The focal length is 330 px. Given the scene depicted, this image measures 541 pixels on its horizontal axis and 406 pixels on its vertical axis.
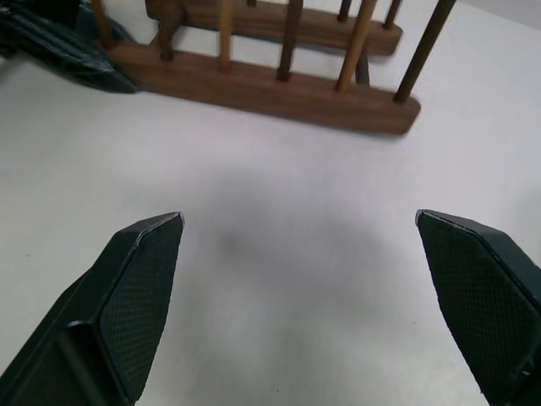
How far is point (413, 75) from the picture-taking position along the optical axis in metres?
0.190

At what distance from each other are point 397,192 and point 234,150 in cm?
9.5

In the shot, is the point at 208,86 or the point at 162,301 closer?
the point at 162,301

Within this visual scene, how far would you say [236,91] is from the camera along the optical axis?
20.6 centimetres

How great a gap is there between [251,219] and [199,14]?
0.616 ft

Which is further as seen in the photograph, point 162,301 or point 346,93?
point 346,93

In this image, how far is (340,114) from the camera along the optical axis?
0.208 meters

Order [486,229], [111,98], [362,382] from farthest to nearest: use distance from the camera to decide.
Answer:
[111,98] > [362,382] > [486,229]

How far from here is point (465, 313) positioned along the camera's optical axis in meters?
0.076

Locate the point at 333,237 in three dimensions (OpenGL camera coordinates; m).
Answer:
(0.033, -0.017, -0.164)

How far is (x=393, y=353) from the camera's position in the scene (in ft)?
0.440

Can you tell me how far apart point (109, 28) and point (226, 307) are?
18.1 cm

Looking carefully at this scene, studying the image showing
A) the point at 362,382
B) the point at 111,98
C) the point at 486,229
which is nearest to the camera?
the point at 486,229

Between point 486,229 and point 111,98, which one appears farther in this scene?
point 111,98

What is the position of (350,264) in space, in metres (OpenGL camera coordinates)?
(0.040, -0.029, -0.156)

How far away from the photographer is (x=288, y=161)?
0.624 feet

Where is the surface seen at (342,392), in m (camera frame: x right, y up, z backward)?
(0.029, -0.072, -0.125)

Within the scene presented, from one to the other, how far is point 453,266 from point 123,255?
0.253 feet

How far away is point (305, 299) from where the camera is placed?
144 millimetres

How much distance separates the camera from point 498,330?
2.58 inches

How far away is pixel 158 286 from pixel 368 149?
16.0 cm

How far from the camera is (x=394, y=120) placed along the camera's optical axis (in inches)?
8.18

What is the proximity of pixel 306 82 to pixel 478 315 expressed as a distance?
16.9cm
